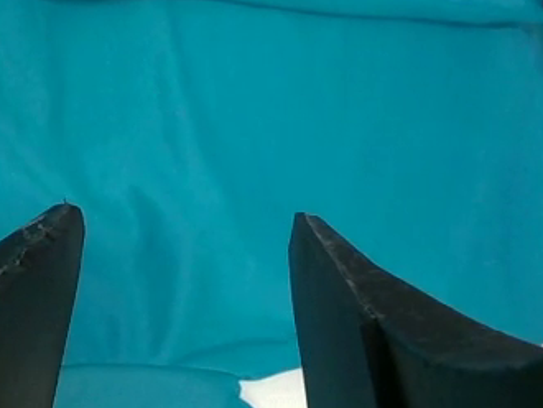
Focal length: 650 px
Q: From the jaws, how far left or right is the teal cloth at (x=119, y=10)?
A: left 42mm
Q: Would moving the gripper 400mm in its pointing direction leave it still before the teal cloth at (x=119, y=10)? Return a boolean.
A: false
